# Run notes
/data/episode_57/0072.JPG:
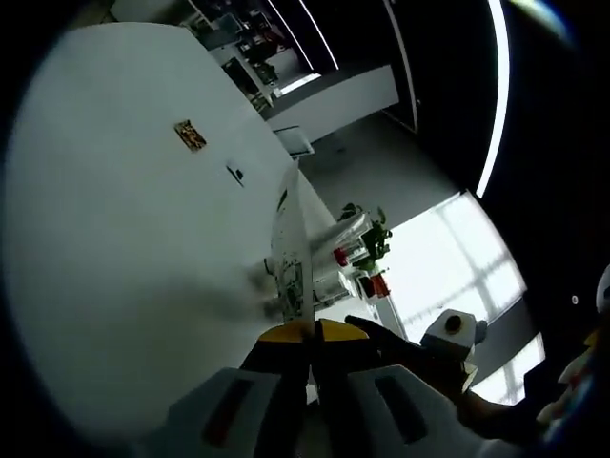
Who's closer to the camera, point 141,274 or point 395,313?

point 141,274

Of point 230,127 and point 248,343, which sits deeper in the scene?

point 230,127

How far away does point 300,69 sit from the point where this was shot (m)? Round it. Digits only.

4.5

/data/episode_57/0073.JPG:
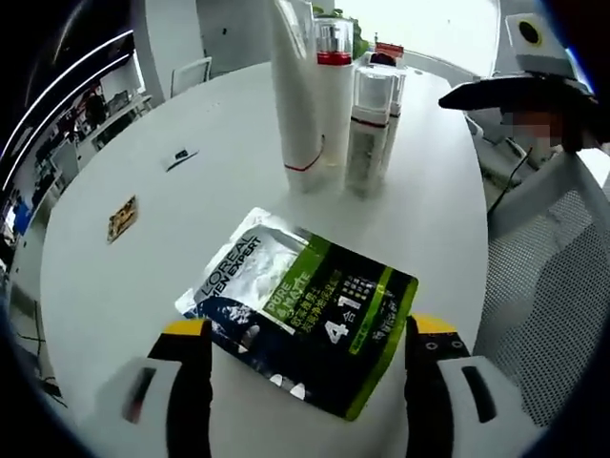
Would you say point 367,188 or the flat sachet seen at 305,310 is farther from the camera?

point 367,188

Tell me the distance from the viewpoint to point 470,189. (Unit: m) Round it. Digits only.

0.2

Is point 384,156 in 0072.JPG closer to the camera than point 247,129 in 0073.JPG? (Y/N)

N.

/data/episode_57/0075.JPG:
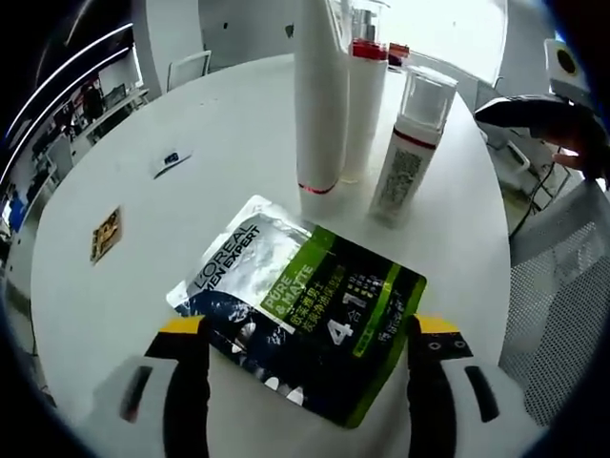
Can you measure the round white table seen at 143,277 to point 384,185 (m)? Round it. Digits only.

0.2

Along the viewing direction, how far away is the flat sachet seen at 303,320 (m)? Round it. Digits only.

0.1

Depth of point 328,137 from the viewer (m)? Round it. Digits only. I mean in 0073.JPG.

0.2

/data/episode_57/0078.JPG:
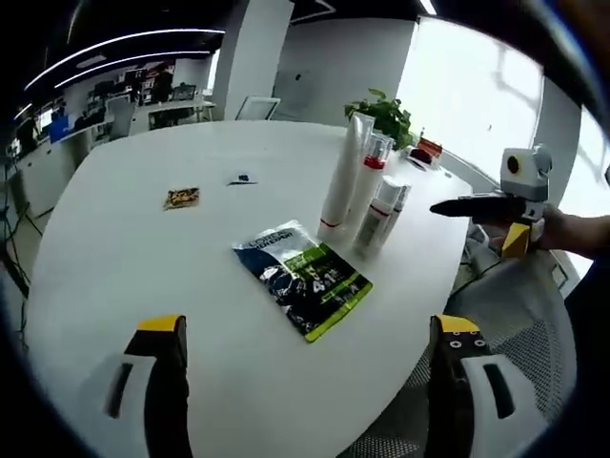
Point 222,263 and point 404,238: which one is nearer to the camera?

point 222,263

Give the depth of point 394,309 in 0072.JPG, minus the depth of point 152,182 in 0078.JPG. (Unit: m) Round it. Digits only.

1.8

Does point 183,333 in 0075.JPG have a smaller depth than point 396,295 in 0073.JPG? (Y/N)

Y.

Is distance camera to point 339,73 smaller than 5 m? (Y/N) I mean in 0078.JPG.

Y.

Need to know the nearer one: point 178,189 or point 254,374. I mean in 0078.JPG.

point 254,374

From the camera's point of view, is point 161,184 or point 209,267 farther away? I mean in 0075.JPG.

point 161,184

